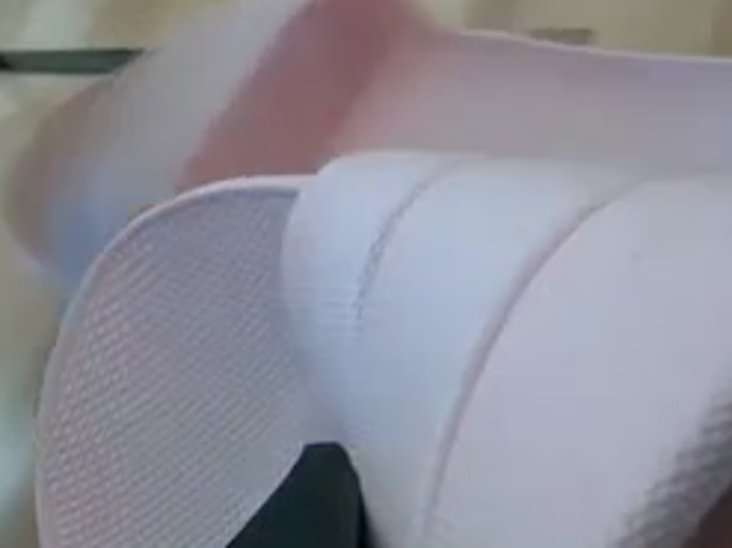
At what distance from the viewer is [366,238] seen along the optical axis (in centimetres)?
11.0

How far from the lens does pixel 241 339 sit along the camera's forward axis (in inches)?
5.42

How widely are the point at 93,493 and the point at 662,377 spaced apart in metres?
0.097

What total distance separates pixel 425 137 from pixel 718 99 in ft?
0.222

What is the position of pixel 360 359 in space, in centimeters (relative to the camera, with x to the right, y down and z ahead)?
(-0.1, 0.9, 10.2)

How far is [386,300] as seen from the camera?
0.328ft

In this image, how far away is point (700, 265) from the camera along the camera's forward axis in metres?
0.073

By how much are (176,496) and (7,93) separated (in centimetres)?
31.6

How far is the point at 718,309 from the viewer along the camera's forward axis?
0.225 ft

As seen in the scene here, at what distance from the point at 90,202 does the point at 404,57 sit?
0.093 meters

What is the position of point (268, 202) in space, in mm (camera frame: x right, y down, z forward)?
(-14, -10, 139)

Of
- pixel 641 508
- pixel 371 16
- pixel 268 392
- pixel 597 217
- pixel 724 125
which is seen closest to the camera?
pixel 641 508

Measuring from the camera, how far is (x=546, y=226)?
0.087m

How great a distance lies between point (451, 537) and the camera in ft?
0.247

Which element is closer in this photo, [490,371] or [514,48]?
[490,371]

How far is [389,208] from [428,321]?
0.021 meters

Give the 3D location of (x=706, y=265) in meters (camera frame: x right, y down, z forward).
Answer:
(0.025, -0.001, 0.073)

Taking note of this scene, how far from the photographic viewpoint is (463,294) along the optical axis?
0.293 feet

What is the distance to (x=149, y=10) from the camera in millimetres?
393

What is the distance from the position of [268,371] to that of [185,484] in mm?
20

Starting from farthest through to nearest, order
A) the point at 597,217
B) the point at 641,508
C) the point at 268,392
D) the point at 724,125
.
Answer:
the point at 724,125 > the point at 268,392 > the point at 597,217 > the point at 641,508

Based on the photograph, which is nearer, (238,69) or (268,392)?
(268,392)

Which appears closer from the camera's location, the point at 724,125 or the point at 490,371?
the point at 490,371
